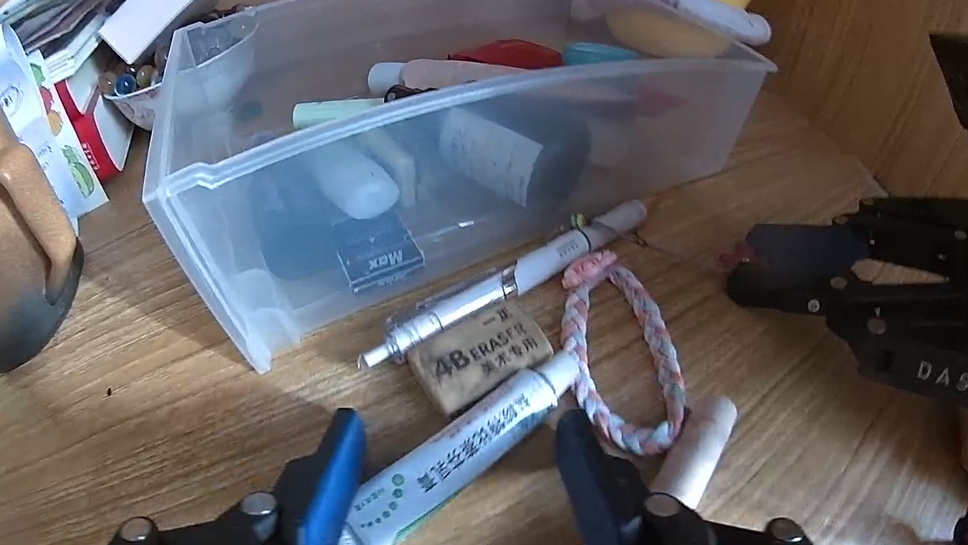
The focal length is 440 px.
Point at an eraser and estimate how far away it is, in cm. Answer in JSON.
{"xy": [476, 354], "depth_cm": 13.1}
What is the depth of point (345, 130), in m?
0.090
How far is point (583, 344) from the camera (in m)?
0.141
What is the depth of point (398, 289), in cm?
15.3
